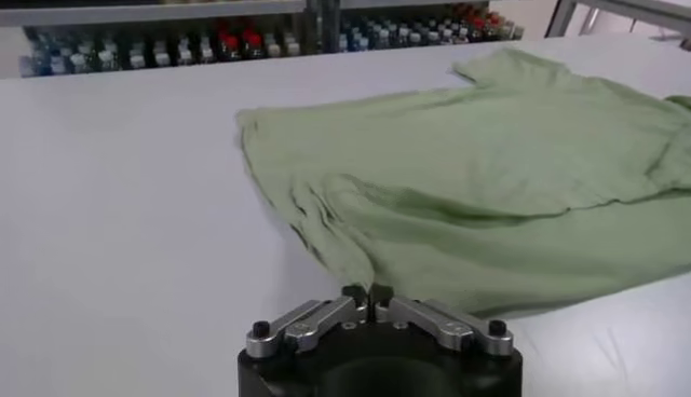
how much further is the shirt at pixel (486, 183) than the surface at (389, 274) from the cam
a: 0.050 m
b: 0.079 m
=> b: 0.079 m
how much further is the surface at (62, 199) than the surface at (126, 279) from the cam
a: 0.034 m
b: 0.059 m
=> b: 0.059 m
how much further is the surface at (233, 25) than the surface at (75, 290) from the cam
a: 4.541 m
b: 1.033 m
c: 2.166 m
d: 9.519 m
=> b: 1.033 m
